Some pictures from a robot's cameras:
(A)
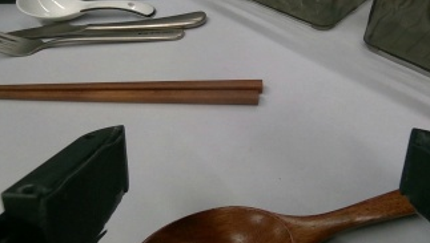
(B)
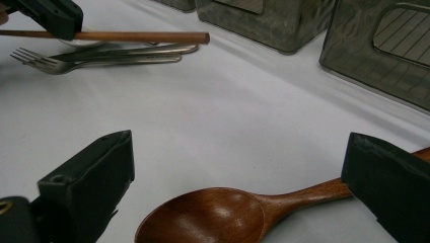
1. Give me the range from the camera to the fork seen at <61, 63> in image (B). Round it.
10 inches
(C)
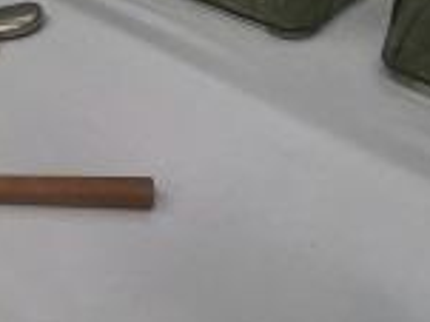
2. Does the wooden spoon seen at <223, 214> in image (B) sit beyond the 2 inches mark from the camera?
Yes
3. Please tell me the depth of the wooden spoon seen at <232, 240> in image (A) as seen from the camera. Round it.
5 inches
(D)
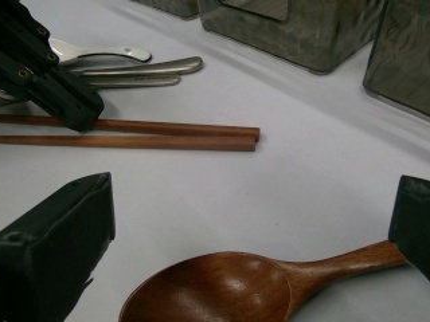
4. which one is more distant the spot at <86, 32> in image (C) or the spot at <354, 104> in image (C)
The spot at <86, 32> in image (C)
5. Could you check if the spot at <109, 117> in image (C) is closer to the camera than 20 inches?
Yes
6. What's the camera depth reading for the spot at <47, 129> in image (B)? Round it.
8 inches
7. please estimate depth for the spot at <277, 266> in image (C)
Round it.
6 inches
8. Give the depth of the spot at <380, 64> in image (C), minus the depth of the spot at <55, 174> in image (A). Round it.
6 inches
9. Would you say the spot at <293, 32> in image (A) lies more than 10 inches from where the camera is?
No
